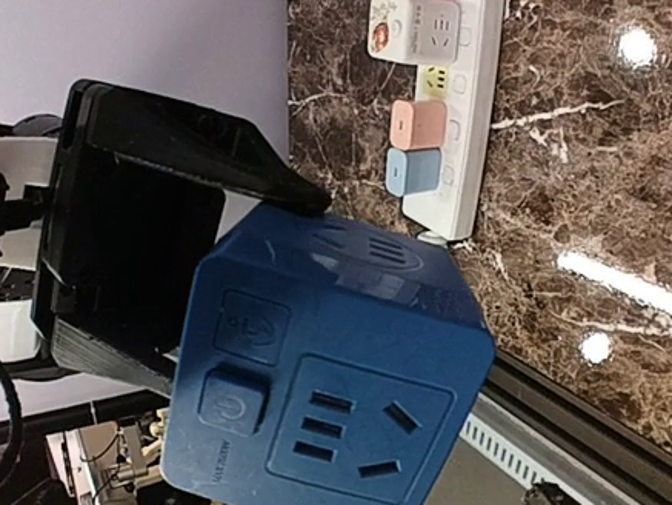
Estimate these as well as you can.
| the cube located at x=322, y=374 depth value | 9.9 cm |
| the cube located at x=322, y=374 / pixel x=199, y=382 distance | 2.5 cm |
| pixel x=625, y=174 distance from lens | 34.4 cm |
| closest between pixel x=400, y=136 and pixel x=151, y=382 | Pixel x=151, y=382 |
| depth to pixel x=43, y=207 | 17.5 cm |
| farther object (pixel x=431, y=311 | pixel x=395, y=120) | Pixel x=395, y=120 |
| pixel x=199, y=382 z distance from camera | 10.1 cm |
